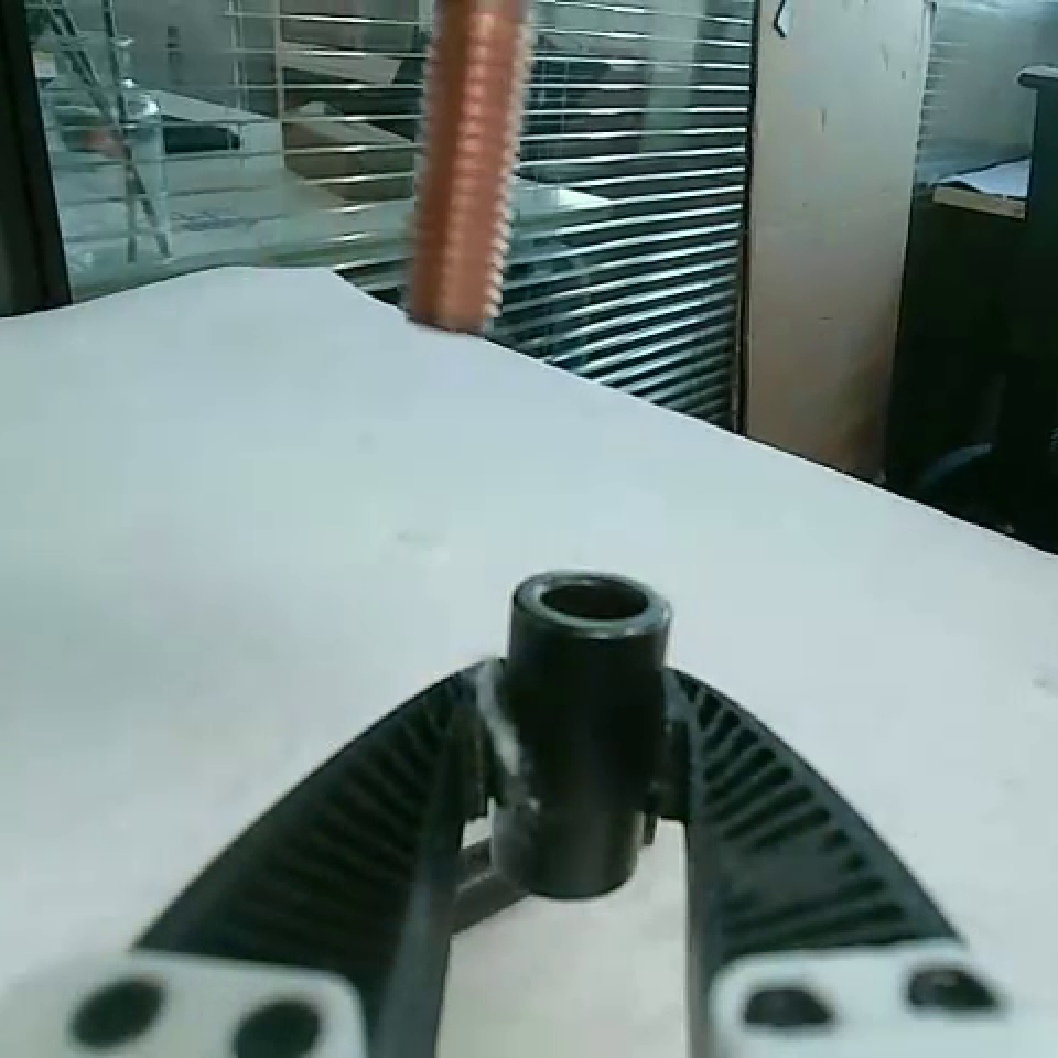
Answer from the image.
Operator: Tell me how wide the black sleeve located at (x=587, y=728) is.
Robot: 22 mm.
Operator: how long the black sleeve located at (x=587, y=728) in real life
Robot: 42 mm.
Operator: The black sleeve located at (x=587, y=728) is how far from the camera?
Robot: 119 mm.
